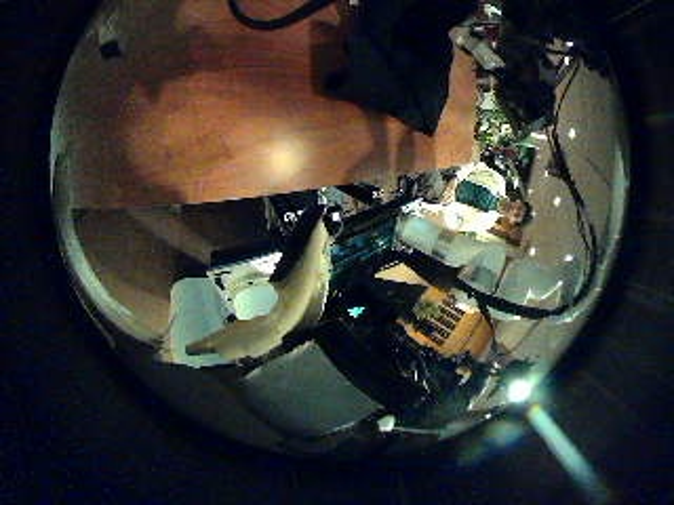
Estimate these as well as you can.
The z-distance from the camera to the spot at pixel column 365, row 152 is 24.0 cm.
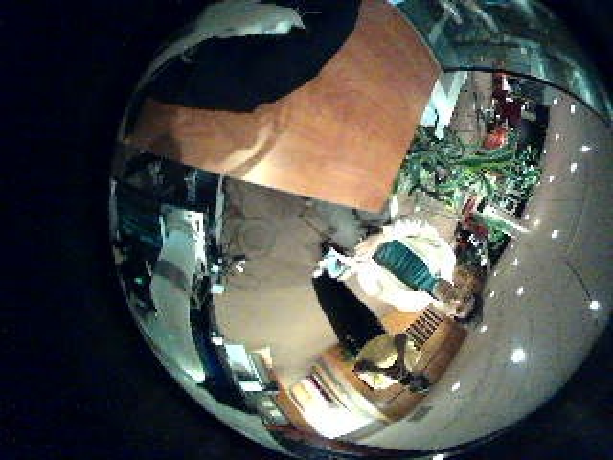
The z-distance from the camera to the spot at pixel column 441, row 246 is 77.9 cm.
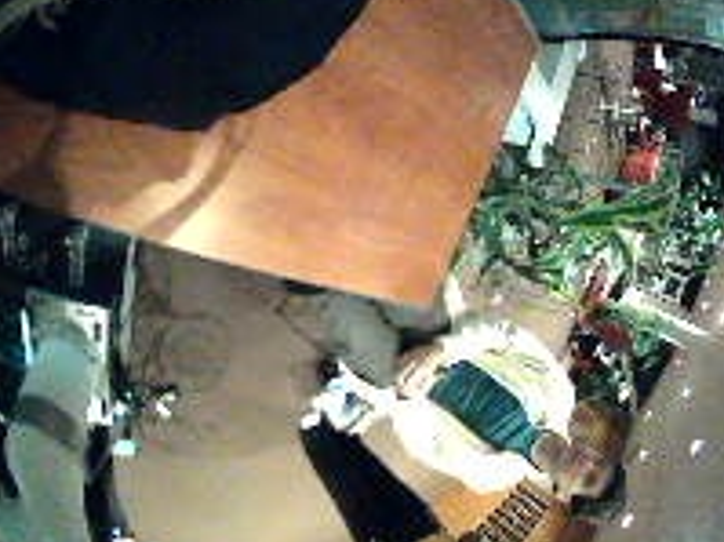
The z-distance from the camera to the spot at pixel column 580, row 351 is 419.7 cm.
